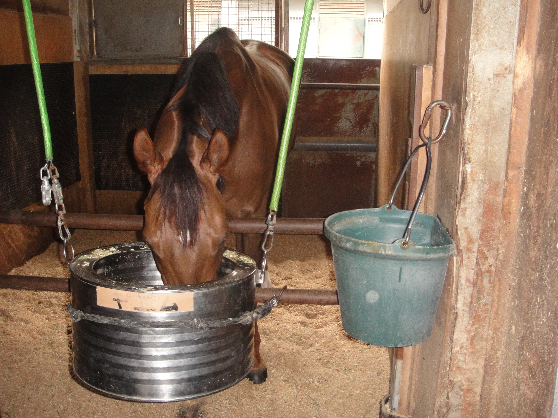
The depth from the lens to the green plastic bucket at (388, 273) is 1.84 meters.
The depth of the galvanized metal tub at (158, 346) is 1.74 meters.
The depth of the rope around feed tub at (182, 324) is 1.73 meters.
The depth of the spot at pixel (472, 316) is 1.92 meters.
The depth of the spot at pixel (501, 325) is 1.90 meters.
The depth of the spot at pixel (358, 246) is 1.82 meters.
